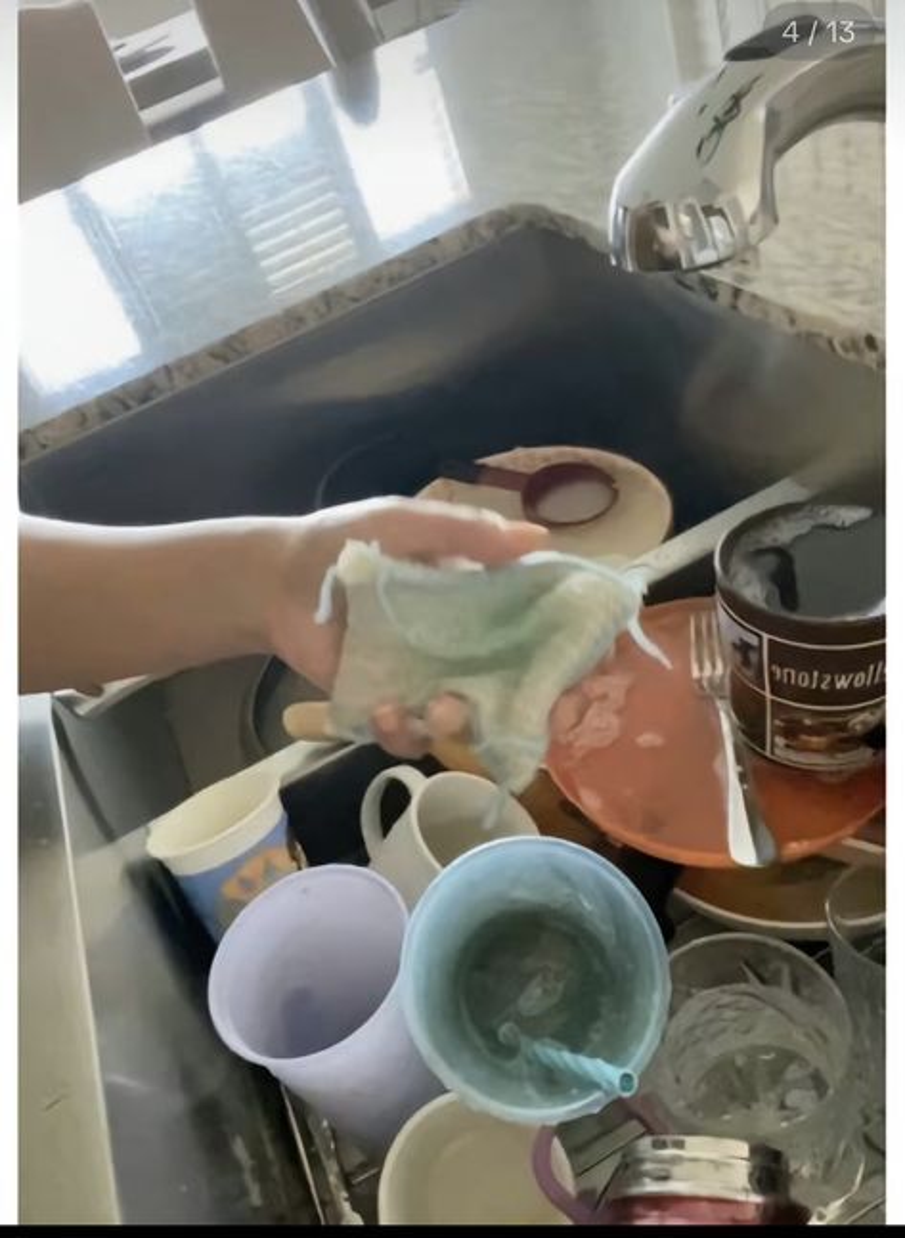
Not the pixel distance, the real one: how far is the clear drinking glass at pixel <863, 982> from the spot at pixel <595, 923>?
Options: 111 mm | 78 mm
111 mm
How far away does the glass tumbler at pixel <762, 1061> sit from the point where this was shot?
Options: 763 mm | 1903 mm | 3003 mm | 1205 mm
763 mm
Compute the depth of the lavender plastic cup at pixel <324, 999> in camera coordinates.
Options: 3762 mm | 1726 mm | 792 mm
792 mm
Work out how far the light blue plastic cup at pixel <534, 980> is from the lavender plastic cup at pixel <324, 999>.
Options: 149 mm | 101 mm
101 mm
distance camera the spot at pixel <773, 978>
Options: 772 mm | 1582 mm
772 mm
